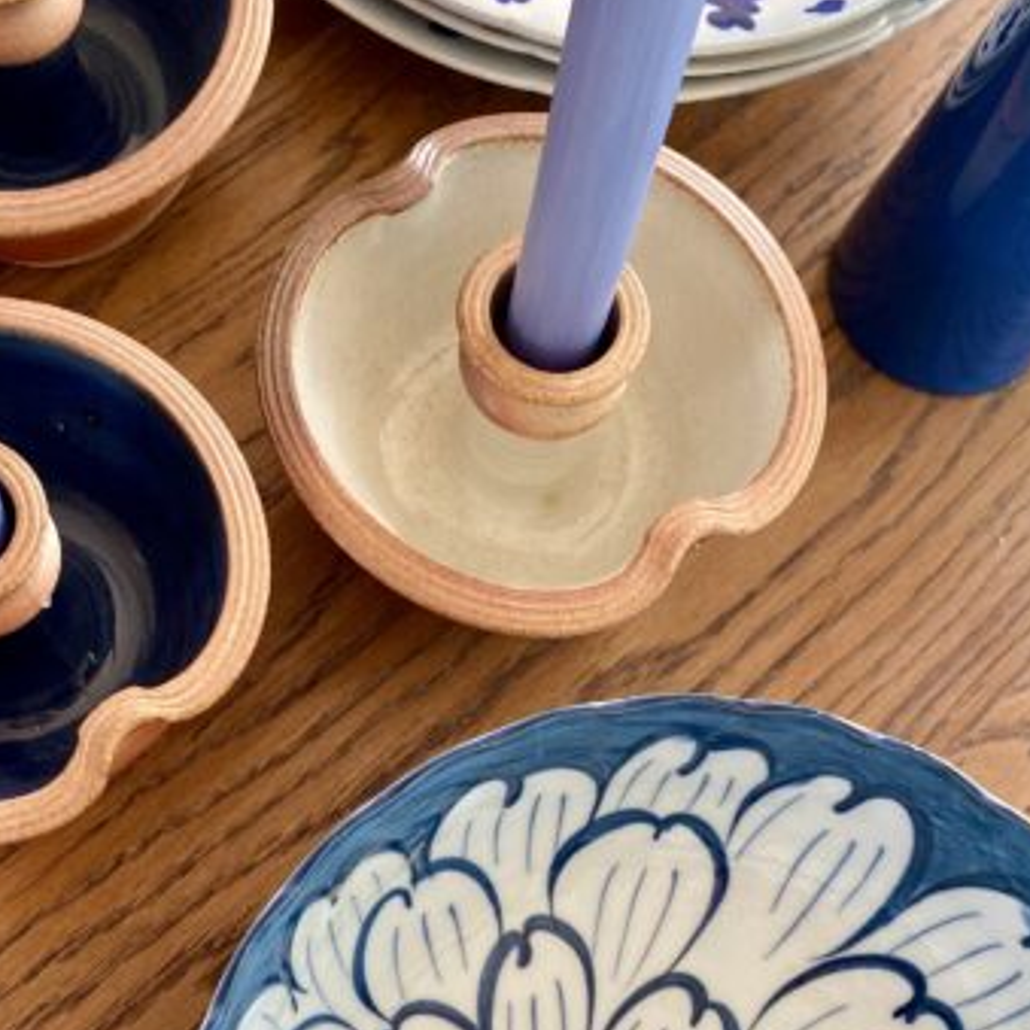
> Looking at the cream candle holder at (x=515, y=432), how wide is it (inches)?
4.4
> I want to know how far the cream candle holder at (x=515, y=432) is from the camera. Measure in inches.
21.8
